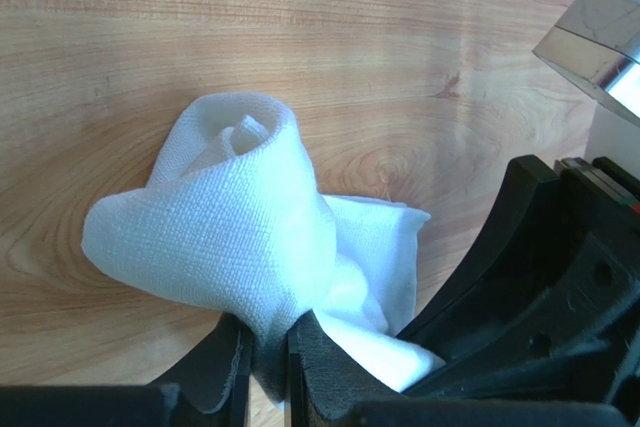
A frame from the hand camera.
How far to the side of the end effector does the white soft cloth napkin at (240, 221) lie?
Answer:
left 0.8 centimeters
